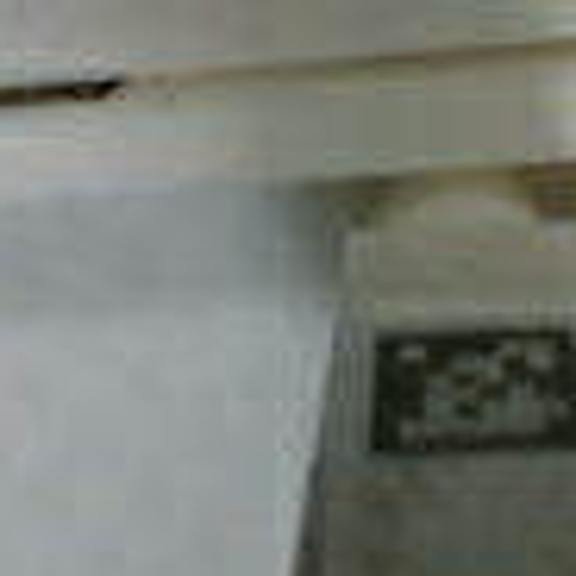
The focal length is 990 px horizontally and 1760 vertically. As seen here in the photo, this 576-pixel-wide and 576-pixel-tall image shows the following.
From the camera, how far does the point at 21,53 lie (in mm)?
126

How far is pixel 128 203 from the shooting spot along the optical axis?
154 mm

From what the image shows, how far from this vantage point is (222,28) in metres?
0.12

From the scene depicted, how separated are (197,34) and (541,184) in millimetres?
44

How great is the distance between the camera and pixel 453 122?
0.12m

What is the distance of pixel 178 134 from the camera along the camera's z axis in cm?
12.5

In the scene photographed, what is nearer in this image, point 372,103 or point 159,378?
point 372,103

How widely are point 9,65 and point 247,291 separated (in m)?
0.04

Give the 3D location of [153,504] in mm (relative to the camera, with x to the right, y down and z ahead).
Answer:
(-21, 19, 161)

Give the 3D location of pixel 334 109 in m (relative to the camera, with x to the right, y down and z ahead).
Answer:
(0.006, -0.012, 0.122)

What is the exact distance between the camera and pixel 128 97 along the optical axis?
12.6cm

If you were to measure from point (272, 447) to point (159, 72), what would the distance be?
0.05 meters

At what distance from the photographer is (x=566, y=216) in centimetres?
12.4

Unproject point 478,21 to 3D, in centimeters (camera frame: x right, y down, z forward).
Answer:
(2.3, -1.8, 11.7)

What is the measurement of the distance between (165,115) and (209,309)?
3.4cm

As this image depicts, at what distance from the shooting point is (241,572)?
161mm

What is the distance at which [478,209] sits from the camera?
123 mm
